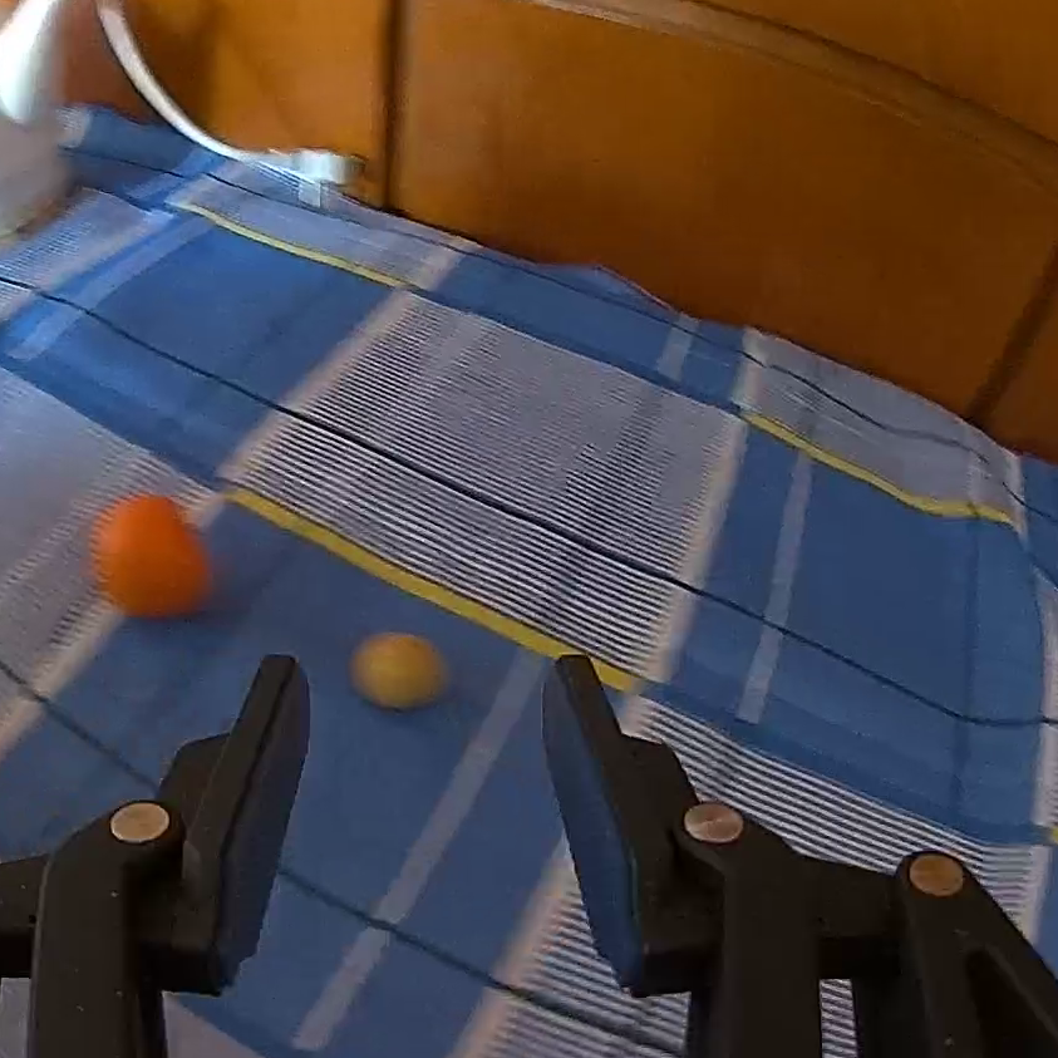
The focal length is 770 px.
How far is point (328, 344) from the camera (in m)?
0.355
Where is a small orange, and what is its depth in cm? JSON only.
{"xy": [151, 565], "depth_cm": 23.0}
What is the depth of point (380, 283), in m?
0.392
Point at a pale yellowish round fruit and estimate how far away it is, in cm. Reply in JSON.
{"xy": [402, 672], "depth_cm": 22.8}
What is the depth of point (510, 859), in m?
0.203
